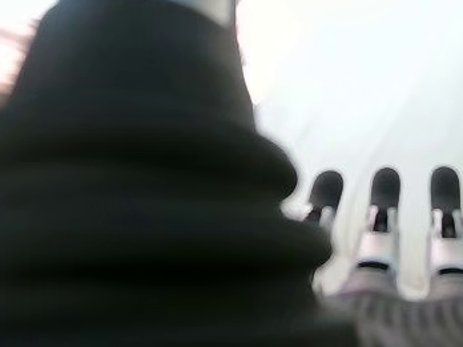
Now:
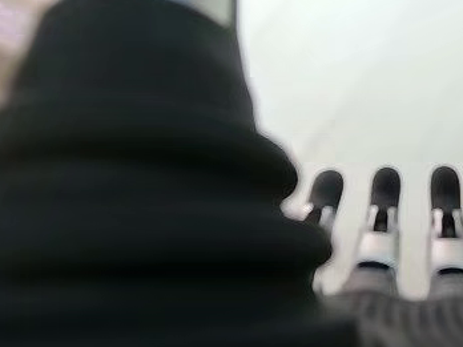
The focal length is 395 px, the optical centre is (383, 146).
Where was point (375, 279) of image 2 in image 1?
on the gripper
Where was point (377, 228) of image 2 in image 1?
on the gripper
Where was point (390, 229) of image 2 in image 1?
on the gripper
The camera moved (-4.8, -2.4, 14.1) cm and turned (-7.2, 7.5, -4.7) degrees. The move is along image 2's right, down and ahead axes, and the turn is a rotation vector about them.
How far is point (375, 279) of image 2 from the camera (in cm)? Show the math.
Same point in image 1: it moves with the camera, so can't triangulate
Depth by eye ≈ 11.0 cm
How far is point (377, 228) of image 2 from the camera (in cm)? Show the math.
Same point in image 1: it moves with the camera, so can't triangulate
Depth by eye ≈ 13.2 cm
